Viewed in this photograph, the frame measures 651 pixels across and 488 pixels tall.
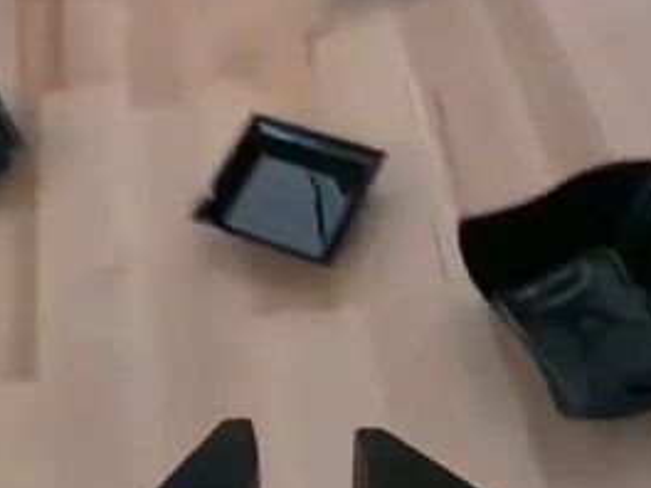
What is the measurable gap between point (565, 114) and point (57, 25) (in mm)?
253

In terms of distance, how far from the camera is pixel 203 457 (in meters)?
0.088

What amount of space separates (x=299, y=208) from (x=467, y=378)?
9.6 centimetres

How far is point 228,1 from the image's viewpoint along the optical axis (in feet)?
1.372

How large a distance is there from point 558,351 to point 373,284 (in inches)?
2.90

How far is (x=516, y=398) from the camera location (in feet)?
0.959

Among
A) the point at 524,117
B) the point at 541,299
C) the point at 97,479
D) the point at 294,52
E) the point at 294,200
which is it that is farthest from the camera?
the point at 294,52

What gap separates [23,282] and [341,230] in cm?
13.3

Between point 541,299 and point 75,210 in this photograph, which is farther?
point 75,210

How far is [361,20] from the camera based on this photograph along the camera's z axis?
1.340 ft

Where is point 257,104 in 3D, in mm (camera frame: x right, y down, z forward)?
(-32, -64, 377)

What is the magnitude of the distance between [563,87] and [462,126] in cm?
5.1

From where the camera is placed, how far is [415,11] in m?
0.411

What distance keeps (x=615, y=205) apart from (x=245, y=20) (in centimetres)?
20.3

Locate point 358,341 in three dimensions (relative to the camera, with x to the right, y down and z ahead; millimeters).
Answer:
(12, 37, 306)

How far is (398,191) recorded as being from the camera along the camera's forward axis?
347 millimetres

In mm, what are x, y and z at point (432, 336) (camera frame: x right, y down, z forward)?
(40, 35, 307)

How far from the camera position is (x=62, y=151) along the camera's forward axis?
1.192ft

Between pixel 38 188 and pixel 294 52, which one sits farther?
pixel 294 52

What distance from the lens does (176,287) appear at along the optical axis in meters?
0.320

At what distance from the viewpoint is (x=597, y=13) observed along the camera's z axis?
0.407 metres

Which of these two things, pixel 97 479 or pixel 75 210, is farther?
pixel 75 210

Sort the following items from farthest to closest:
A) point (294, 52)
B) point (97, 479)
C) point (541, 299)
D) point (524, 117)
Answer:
point (294, 52), point (524, 117), point (541, 299), point (97, 479)
